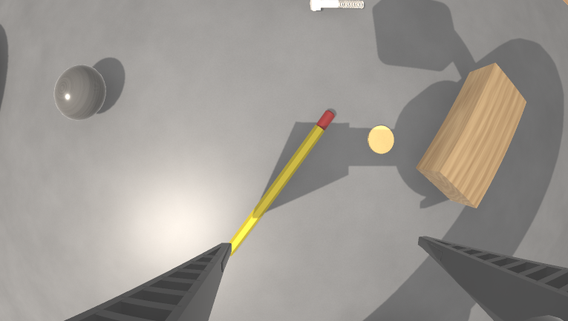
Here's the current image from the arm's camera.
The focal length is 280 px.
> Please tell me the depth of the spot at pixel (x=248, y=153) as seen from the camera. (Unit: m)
The picture puts the spot at pixel (x=248, y=153) at a depth of 0.175 metres.
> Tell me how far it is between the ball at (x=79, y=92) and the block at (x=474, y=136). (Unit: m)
Between the ball at (x=79, y=92) and the block at (x=474, y=136), the distance is 0.250 metres.
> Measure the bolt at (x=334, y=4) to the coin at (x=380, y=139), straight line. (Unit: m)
The Euclidean distance from the bolt at (x=334, y=4) to the coin at (x=380, y=139) measures 0.097 metres.
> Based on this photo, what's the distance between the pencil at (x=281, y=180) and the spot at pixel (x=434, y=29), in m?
Going straight from the pencil at (x=281, y=180) to the spot at pixel (x=434, y=29) covers 0.164 metres.
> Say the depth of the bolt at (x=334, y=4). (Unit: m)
The bolt at (x=334, y=4) lies at roughly 0.165 metres from the camera.
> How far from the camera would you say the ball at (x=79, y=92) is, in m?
Relative to the camera, the ball at (x=79, y=92) sits at a depth of 0.136 metres.
